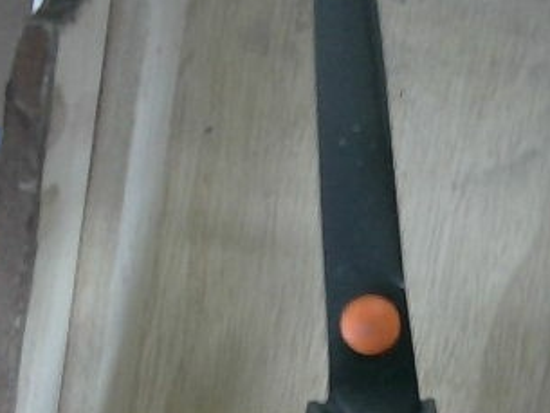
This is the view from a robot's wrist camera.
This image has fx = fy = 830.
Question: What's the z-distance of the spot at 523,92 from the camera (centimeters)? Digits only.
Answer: 22.5

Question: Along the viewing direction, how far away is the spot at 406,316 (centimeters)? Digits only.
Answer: 14.0

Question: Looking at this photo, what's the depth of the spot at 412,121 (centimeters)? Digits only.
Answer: 22.7

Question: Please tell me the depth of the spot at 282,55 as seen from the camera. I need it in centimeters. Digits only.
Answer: 22.9

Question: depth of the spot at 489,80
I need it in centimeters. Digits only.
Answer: 22.4

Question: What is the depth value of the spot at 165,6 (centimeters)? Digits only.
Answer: 21.0

